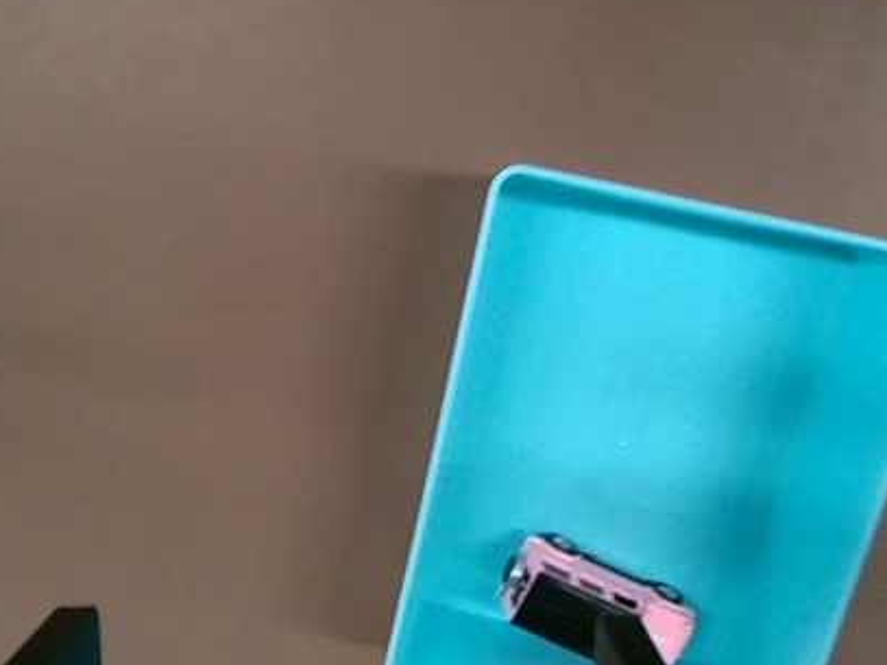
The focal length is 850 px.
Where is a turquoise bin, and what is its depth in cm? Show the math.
Location: (689, 380)
Edges: (439, 427), (877, 524)
Apparent size = sqrt((877 - 439)^2 + (524 - 427)^2) = 449 px
True size: about 24.9 cm
Distance from the camera = focal length * true size / apparent size = 850 * 24.9 / 449 = 47.1 cm
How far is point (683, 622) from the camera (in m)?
0.526
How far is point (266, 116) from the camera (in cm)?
50.8
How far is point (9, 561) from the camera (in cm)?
59.1
